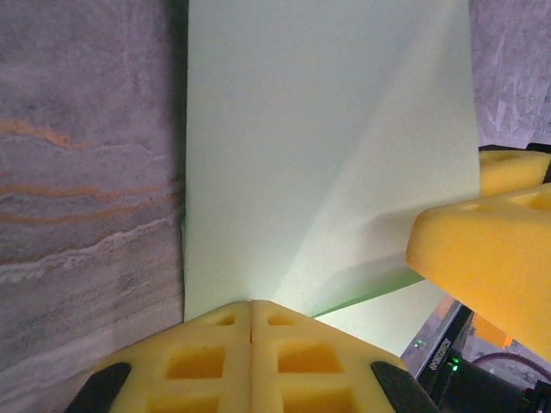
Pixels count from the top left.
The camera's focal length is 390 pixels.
How far am I from the paper at pixel <316, 90>, measured at the fingertips? [centimeters] -> 5.7
